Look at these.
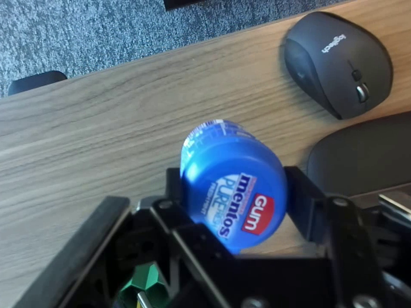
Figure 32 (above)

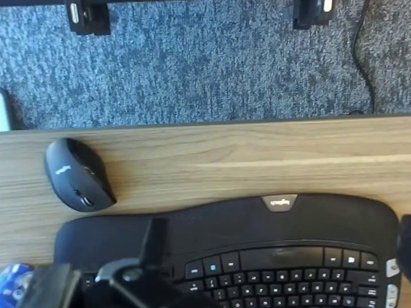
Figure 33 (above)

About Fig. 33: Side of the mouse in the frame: left.
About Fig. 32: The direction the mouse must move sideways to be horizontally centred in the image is left.
